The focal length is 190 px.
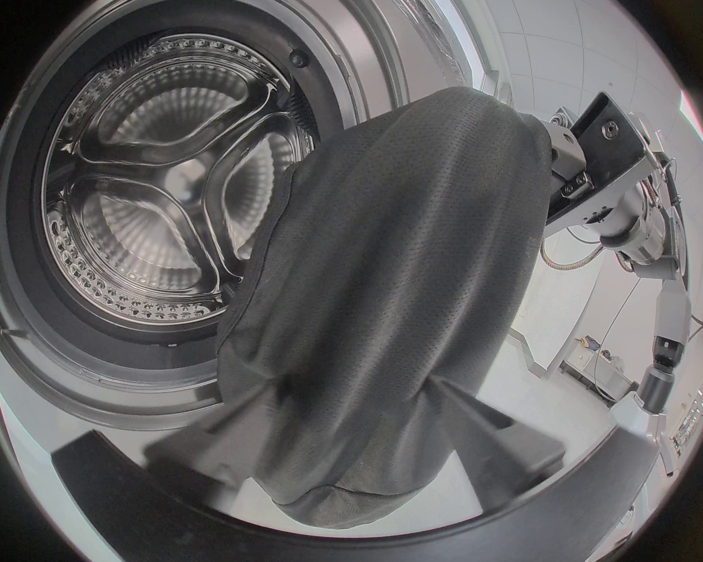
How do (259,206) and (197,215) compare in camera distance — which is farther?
(259,206)

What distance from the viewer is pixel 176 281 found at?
12.55 inches

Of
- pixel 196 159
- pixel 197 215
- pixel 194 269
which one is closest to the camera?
pixel 196 159

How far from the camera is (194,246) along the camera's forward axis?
12.74 inches

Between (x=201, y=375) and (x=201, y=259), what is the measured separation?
309 millimetres

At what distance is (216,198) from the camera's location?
30.6 cm

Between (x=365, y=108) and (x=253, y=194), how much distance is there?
0.335 metres

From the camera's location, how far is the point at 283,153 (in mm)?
374

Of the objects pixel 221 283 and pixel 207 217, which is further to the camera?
pixel 221 283

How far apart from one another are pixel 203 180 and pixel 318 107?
0.937 ft

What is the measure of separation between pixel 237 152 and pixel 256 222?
0.542 feet

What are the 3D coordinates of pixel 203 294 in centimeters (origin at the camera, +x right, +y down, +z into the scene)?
(-34.4, 3.1, 37.4)

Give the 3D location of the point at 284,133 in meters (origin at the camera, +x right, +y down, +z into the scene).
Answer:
(-0.150, -0.337, 0.349)

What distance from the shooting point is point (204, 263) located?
356 mm

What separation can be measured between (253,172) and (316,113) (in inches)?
11.54

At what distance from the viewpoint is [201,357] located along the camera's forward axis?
0.150 metres

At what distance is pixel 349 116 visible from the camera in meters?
0.129

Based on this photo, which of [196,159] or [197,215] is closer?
[196,159]

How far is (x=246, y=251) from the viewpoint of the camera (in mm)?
422

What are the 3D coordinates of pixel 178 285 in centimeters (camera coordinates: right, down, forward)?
(-37.6, 1.0, 32.5)

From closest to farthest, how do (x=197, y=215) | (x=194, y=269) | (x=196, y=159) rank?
(x=196, y=159) → (x=197, y=215) → (x=194, y=269)

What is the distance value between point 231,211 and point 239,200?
0.029m

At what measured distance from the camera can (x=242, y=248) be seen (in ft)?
1.340
